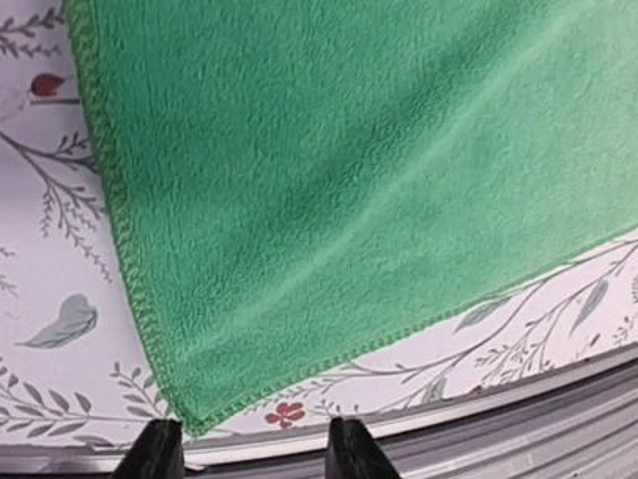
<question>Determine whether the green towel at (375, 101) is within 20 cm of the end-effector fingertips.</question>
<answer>Yep</answer>
